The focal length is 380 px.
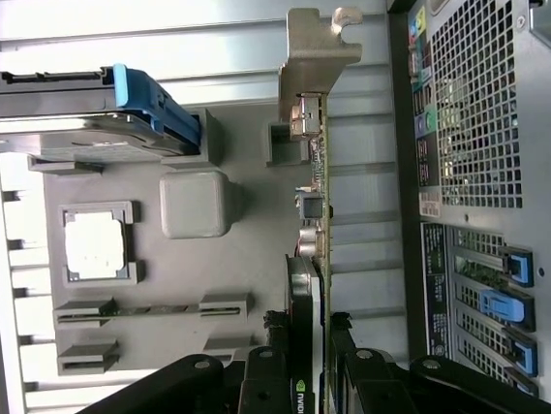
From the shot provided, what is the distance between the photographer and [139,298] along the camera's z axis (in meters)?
0.31

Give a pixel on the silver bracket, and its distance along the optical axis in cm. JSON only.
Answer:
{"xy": [314, 58], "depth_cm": 12.0}

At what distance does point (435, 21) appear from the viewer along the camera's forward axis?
0.801 feet

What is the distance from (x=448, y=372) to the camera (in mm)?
96

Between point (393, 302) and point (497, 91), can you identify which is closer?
point (497, 91)

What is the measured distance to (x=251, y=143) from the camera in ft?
1.00

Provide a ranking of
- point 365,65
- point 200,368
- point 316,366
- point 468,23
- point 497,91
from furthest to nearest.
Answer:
1. point 365,65
2. point 468,23
3. point 497,91
4. point 316,366
5. point 200,368

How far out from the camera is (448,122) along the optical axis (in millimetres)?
235

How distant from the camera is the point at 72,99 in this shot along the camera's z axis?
6.09 inches

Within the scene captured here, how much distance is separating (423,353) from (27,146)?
0.30 m

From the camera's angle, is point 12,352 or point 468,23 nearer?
point 468,23

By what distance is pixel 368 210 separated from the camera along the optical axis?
30.8 centimetres

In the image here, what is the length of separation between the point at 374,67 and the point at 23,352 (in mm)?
374

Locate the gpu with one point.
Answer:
(318, 198)

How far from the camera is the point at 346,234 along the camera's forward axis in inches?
12.18

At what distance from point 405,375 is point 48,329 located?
0.32 m

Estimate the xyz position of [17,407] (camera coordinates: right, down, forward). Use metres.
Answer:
(-0.217, 0.169, 0.323)

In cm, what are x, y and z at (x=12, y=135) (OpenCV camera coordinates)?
(-11.2, -3.0, 16.4)

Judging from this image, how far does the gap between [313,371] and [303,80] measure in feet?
0.34
